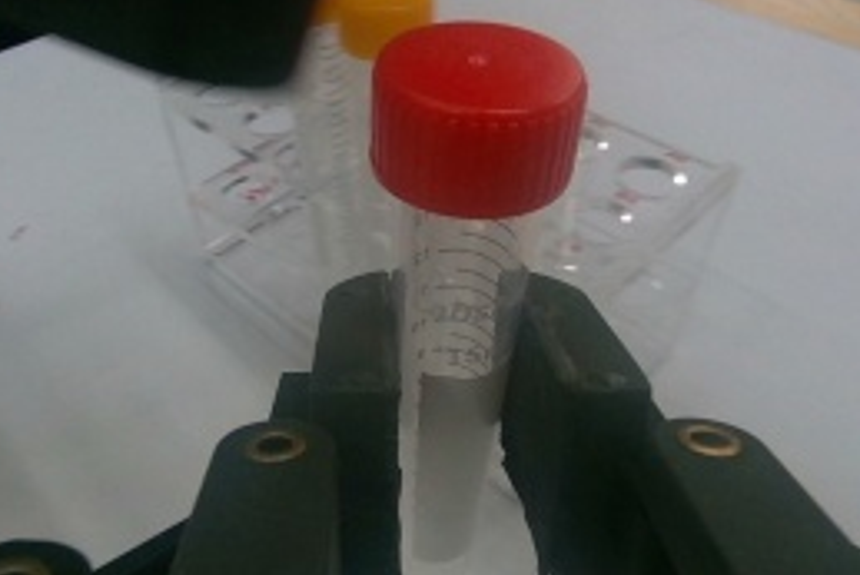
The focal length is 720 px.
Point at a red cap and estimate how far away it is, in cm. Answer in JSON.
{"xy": [479, 84], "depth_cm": 5.6}
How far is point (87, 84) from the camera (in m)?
0.365
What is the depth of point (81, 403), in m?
0.234
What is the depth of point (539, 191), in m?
0.061
